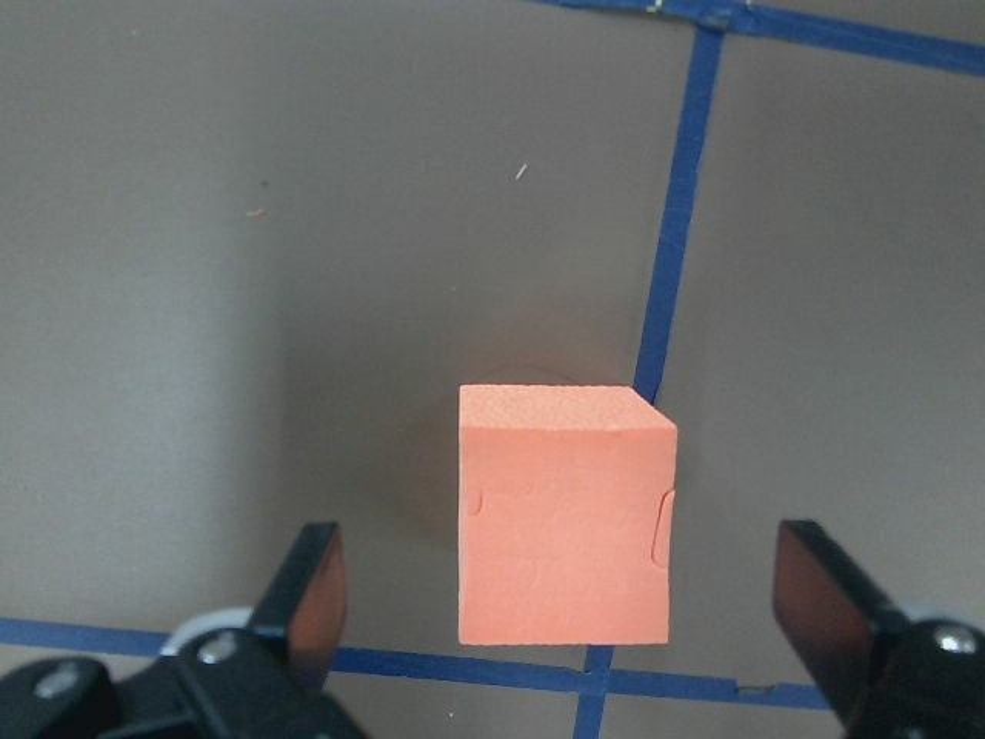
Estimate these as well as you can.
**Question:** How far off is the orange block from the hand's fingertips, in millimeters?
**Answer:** 38

